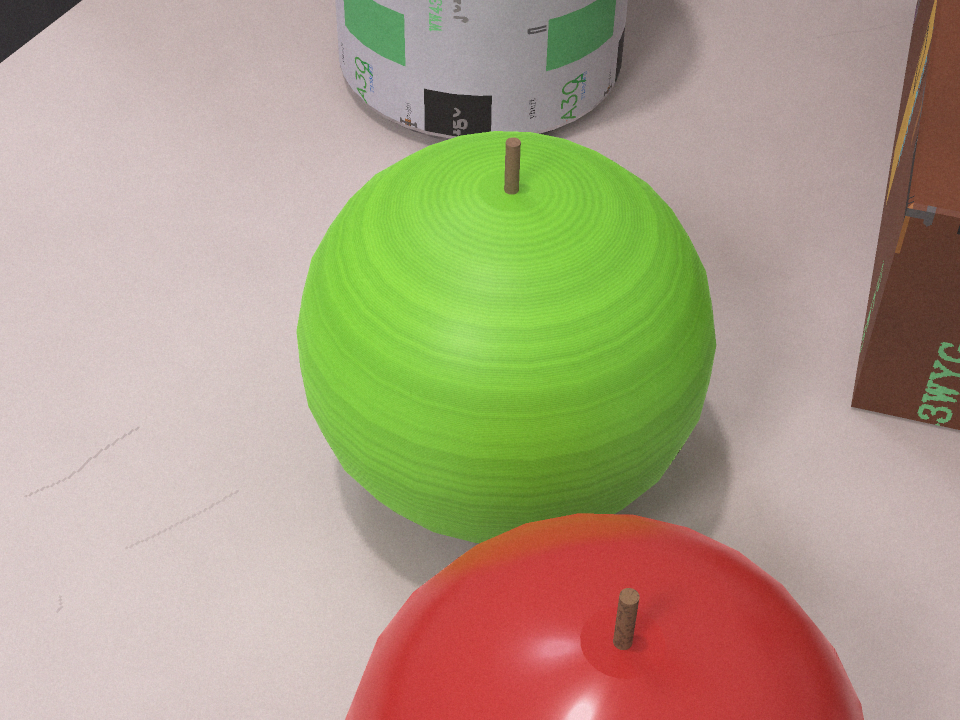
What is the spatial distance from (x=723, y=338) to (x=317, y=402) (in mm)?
105

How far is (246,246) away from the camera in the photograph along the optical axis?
13.86 inches

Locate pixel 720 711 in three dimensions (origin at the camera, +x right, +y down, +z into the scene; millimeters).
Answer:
(30, 44, 192)

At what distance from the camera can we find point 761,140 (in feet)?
1.253

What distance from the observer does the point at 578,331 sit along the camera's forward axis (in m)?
0.247

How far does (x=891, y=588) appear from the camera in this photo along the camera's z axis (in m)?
0.288

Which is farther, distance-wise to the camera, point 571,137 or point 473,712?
point 571,137

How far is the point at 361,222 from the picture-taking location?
263 millimetres

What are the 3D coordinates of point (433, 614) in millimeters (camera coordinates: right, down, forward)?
(-6, 35, 209)

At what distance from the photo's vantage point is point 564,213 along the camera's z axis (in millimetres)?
255

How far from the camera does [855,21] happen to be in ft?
1.374

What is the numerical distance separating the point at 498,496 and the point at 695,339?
0.143ft

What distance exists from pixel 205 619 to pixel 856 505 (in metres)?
0.129

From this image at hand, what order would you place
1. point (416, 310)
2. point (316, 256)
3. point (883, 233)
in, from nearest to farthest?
point (416, 310) < point (316, 256) < point (883, 233)

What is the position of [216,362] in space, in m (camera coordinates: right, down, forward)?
(-0.057, 0.001, 0.326)

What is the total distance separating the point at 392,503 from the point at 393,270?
0.145ft

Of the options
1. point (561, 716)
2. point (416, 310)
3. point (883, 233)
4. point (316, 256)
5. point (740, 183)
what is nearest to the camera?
point (561, 716)

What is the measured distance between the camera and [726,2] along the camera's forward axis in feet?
1.393

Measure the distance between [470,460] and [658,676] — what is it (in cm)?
6.8

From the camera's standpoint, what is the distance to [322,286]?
26.5cm

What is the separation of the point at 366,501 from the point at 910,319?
0.370 feet

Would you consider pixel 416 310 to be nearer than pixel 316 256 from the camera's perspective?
Yes
